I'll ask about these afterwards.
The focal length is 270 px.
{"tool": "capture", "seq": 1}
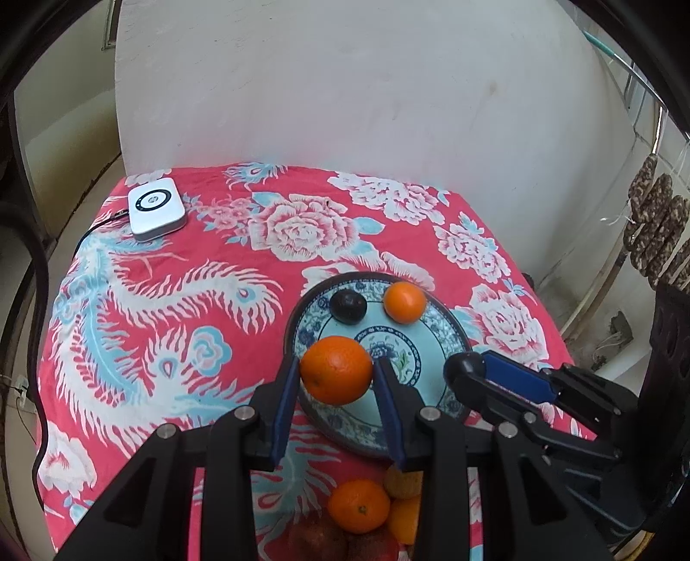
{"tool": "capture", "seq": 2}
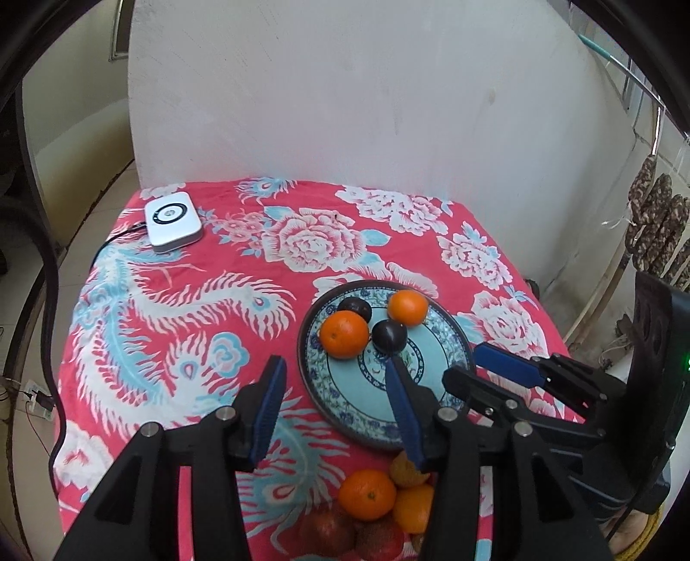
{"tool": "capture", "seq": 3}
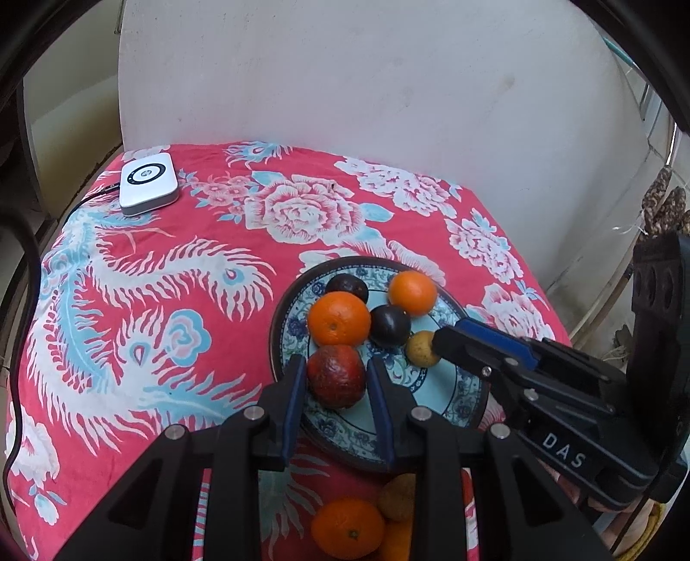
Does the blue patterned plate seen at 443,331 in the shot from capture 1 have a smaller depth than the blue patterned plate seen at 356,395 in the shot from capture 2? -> no
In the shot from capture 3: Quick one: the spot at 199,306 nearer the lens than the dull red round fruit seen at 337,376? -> no
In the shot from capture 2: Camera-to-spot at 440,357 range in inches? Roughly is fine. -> approximately 8 in
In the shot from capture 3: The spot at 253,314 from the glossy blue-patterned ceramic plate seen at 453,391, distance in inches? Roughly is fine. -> approximately 5 in
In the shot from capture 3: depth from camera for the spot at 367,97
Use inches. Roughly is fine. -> approximately 10 in
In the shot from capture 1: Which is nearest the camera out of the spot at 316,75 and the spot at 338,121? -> the spot at 316,75
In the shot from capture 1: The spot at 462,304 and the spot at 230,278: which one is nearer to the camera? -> the spot at 230,278
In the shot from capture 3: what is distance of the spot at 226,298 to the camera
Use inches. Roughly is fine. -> approximately 6 in
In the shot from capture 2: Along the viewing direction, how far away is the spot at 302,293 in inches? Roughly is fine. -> approximately 9 in
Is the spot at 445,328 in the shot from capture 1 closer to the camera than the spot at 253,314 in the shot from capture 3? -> no
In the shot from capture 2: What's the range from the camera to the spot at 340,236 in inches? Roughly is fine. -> approximately 12 in
